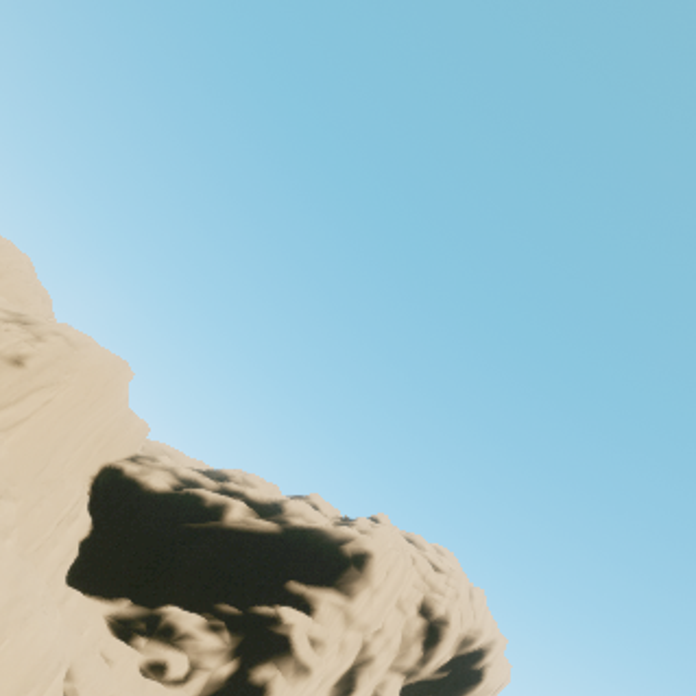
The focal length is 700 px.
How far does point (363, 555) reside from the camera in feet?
120

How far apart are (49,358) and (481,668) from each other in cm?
3131

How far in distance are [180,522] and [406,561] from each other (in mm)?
13095

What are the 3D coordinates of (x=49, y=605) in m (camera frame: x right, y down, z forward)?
(-10.21, 9.06, 24.35)

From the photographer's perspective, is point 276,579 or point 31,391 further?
point 276,579

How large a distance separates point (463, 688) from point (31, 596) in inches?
1174

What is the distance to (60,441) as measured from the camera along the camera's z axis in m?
32.4

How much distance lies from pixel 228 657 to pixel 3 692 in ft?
43.0

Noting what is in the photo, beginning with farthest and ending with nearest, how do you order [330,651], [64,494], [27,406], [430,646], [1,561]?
[430,646] → [330,651] → [64,494] → [27,406] → [1,561]

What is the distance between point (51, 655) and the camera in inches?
871

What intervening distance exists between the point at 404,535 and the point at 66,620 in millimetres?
23039

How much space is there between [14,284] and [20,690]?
106ft

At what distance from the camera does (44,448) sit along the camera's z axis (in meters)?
30.4

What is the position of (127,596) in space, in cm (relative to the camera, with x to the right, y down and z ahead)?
(-1002, 1164, 3206)

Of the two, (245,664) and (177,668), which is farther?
(245,664)

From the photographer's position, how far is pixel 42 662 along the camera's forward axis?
2164 cm

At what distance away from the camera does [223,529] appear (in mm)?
36253

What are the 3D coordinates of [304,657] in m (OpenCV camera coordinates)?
(-2.14, 15.29, 32.63)

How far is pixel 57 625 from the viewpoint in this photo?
24.1m

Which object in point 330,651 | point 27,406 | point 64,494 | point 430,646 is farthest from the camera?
point 430,646

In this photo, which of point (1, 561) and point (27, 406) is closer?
point (1, 561)

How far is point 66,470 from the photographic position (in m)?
34.7

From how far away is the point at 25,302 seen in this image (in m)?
47.2
